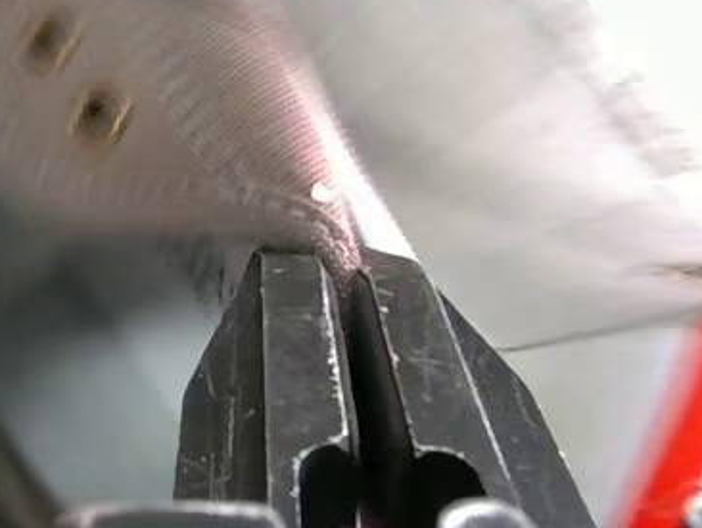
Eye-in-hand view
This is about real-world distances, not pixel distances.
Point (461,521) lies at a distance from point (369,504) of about 1 cm.
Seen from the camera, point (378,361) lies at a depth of 7 cm.
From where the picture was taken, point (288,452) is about 6 cm away.
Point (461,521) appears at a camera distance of 6 cm.
